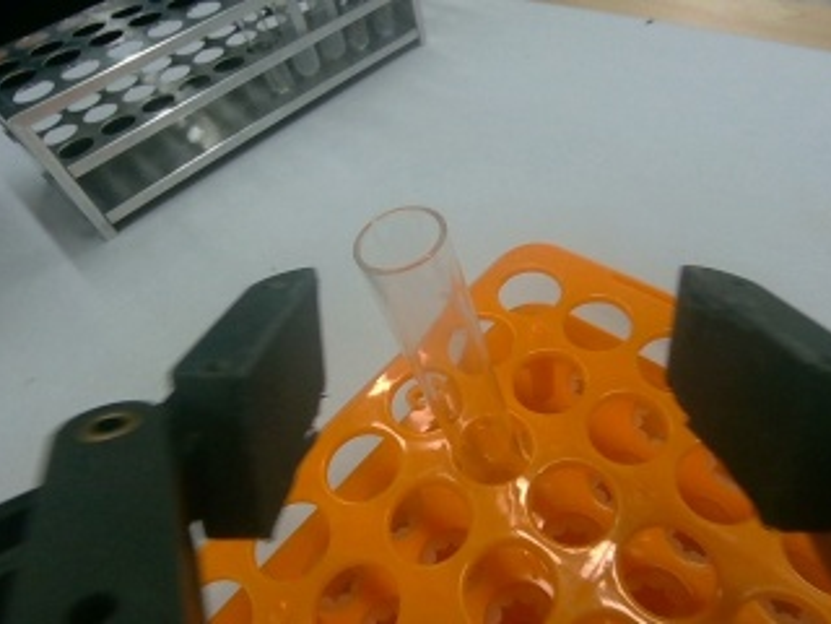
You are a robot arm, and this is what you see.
Is the orange plastic rack @ (619, 539)'s pixel x-coordinate less than half the image width?
Answer:
no
From the point of view of a person staring straight into this camera, is the orange plastic rack @ (619, 539) toward their right or left?
Answer:
left
